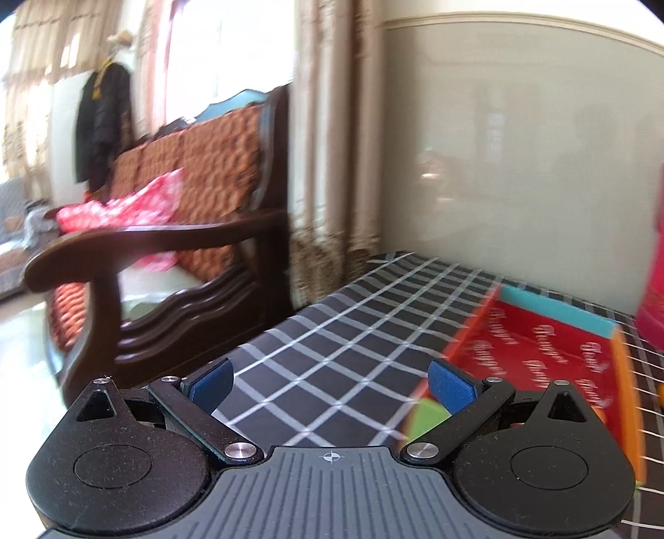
Question: what's the real distance the black checked tablecloth at (332, 353) to the spot at (413, 294)
Options: 0.528 meters | 0.372 meters | 0.262 meters | 0.185 meters
Answer: 0.185 meters

Question: For this image, determine the depth of the wooden armchair at (166, 248).
Options: 1.014 meters | 0.687 meters | 0.466 meters | 0.316 meters
Answer: 0.466 meters

Question: What is the distance between the camera and the black checked tablecloth at (332, 353)?
Options: 0.301 meters | 0.486 meters
Answer: 0.301 meters

Question: How far does the red box tray at (540, 353) lie from the point of view of this shot?
Options: 0.551 meters | 0.286 meters
Answer: 0.286 meters

